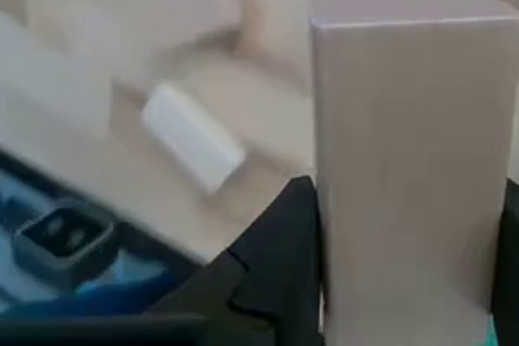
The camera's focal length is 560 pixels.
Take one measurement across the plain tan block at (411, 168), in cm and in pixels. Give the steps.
Real span ≈ 3.0 cm
Edge pixels: (316, 172), (505, 165)
Span in pixels = √((505 - 316)² + (172 - 165)²) = 189 px
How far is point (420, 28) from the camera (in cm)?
8.0
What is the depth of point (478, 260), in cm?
9.1
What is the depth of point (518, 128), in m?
0.24
